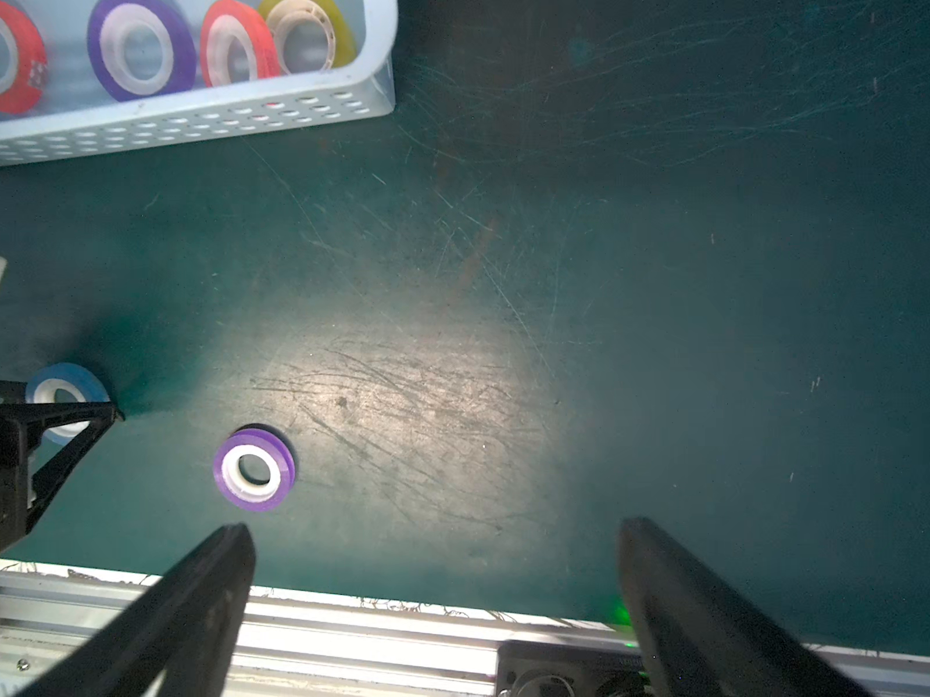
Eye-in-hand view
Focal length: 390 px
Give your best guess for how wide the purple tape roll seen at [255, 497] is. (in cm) 5.2 centimetres
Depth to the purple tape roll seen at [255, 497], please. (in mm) 265 millimetres
